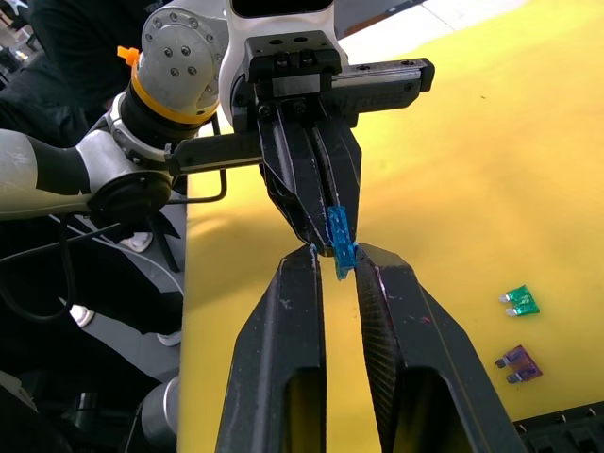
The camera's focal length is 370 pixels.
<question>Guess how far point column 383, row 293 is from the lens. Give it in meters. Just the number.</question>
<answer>0.070</answer>
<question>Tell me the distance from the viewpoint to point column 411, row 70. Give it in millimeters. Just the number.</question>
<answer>148</answer>
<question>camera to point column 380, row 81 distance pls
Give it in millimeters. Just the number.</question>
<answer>145</answer>
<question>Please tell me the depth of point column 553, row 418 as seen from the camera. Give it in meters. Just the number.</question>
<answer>0.190</answer>
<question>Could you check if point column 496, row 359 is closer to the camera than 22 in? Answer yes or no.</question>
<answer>yes</answer>
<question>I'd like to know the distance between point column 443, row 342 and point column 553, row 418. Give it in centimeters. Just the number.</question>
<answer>18.1</answer>
